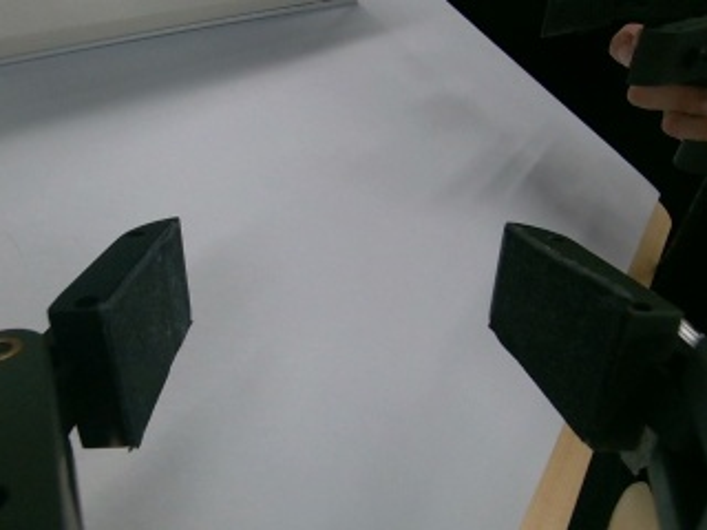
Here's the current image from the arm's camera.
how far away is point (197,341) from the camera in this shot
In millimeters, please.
178 millimeters.
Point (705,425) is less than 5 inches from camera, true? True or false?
True.
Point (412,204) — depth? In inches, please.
11.3 inches.
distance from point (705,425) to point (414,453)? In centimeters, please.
14.8 centimeters.
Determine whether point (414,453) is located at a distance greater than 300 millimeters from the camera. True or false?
False.
